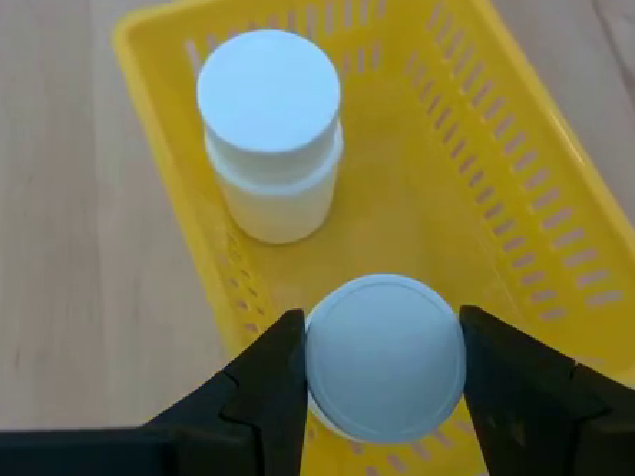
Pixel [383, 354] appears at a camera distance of 0.108 m.
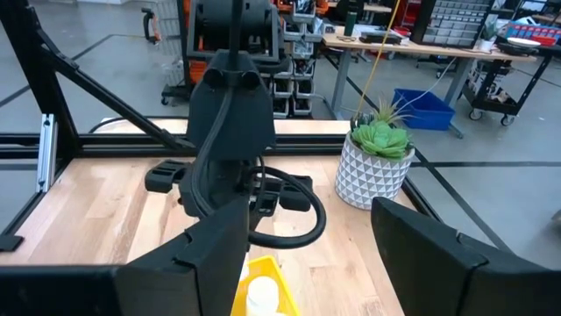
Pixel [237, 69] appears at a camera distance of 0.192 m.
